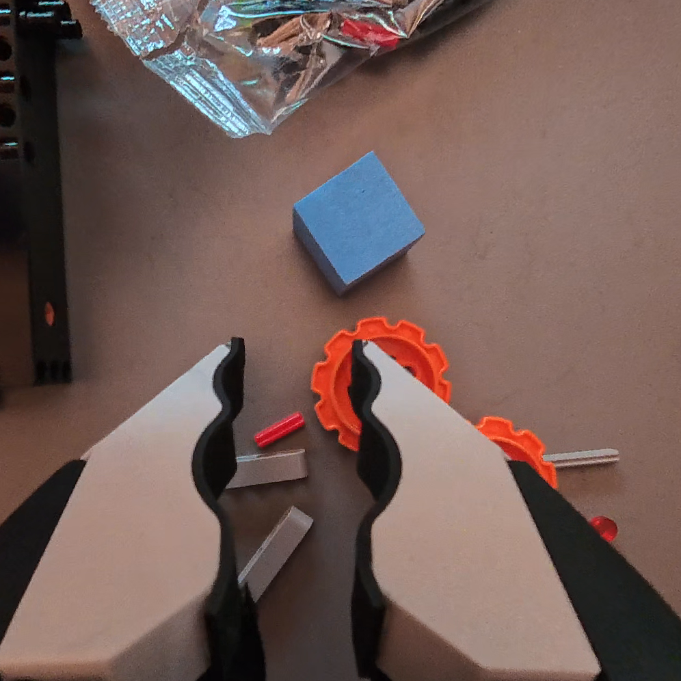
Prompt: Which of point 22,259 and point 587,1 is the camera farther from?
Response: Point 587,1.

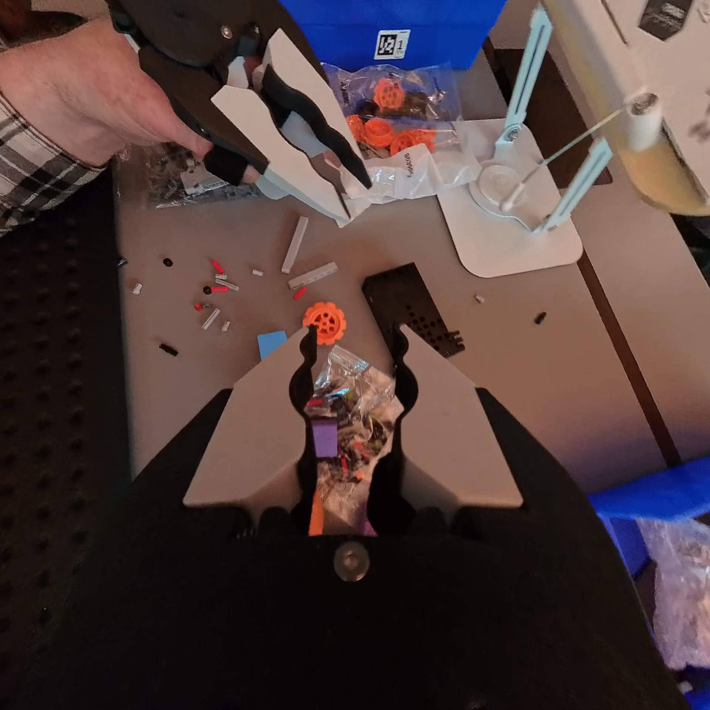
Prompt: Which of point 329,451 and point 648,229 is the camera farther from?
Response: Point 648,229.

